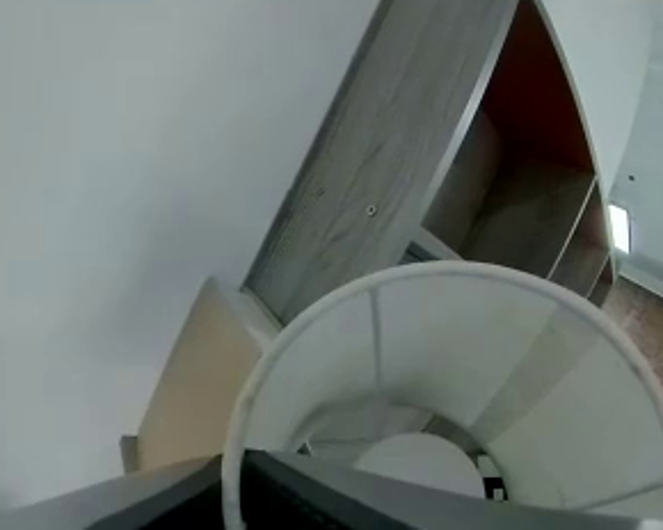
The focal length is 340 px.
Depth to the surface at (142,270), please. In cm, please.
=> 27.8 centimetres
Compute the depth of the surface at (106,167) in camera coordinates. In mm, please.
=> 228 millimetres
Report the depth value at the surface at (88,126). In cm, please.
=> 20.7 centimetres
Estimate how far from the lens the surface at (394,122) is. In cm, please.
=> 28.4 centimetres
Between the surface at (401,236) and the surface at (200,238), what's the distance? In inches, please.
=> 7.0 inches
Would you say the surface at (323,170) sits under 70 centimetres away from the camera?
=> yep
